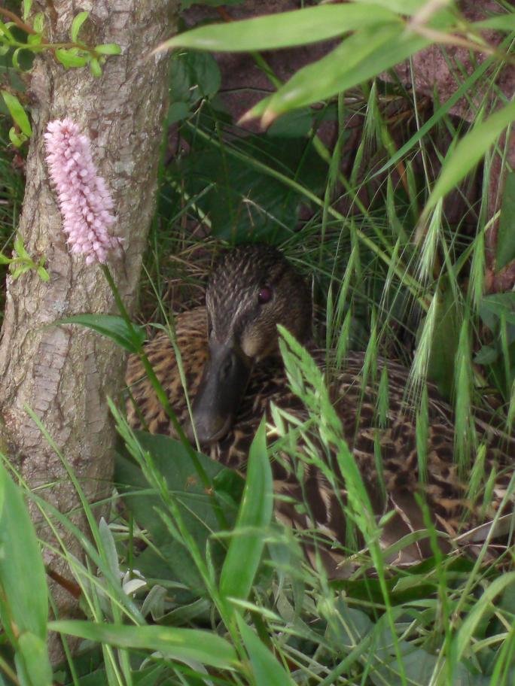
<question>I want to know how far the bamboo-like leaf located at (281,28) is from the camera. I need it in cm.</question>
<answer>Estimated at 51.1 centimetres.</answer>
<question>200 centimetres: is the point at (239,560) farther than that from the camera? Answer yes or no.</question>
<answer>no</answer>
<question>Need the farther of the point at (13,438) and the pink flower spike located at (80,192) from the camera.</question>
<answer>The point at (13,438) is the more distant one.</answer>
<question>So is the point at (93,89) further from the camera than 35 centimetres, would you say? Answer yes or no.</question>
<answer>yes</answer>
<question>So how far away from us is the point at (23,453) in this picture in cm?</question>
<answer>That's 79.2 centimetres.</answer>
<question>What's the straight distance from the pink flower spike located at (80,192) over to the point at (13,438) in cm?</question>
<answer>About 21.4 centimetres.</answer>
